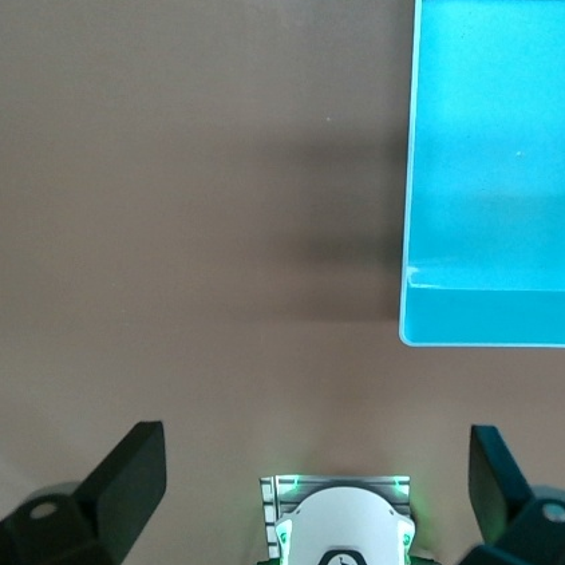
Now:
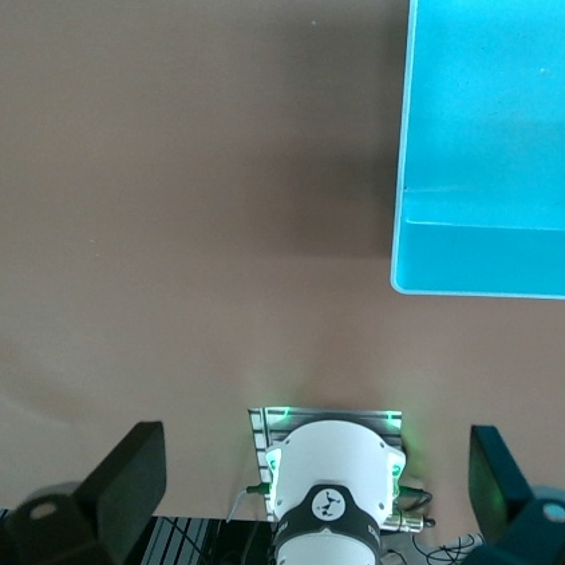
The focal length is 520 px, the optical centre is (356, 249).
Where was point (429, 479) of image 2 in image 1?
[439, 550]
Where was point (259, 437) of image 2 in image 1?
[269, 509]
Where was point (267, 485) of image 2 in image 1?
[277, 559]
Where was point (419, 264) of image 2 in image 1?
[424, 321]
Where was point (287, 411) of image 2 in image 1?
[297, 480]
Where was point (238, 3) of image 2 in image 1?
[267, 105]
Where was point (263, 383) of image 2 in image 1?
[275, 451]
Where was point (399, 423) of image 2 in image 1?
[407, 489]
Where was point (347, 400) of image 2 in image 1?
[357, 466]
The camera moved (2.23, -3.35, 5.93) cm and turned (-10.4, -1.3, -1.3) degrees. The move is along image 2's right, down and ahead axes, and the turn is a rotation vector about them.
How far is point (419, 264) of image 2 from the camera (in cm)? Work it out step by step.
In image 1: (424, 321)
Lens distortion: small
With the camera's turn undone = (424, 321) rotated by (10.4, 1.3, 1.3) degrees = (435, 228)
Parallax in y = 228 − 264 = -36 px
Pixels from centre = 228 − 249 = -21 px
Depth = (focal length × move down − pixels from centre × move ahead) / parallax = (520 × (-3.35) − (-21) × 5.93) / (-36) = (-1742 − (-124.53)) / (-36) = -1617.47 / (-36) = 44.9 cm
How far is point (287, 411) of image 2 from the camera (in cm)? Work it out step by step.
In image 1: (297, 480)
Lens distortion: small
With the camera's turn undone = (297, 480) rotated by (10.4, 1.3, 1.3) degrees = (308, 373)
Parallax in y = 373 − 411 = -38 px
Pixels from centre = 373 − 249 = 124 px
Depth = (focal length × move down − pixels from centre × move ahead) / parallax = (520 × (-3.35) − 124 × 5.93) / (-38) = (-1742 − 735.32) / (-38) = -2477.32 / (-38) = 65.2 cm
